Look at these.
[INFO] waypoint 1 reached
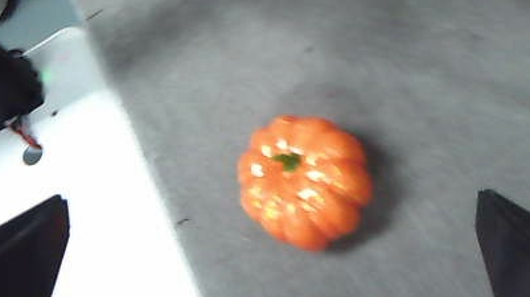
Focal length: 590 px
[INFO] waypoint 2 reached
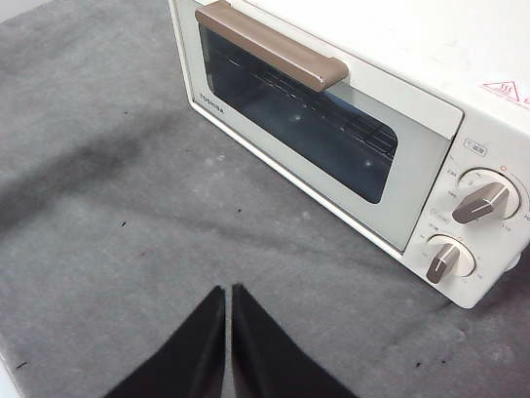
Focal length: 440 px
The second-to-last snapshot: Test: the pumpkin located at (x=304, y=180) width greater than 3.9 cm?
Yes.
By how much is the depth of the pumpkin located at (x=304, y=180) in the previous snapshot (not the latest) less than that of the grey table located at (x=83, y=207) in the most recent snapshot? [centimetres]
12.4 cm.
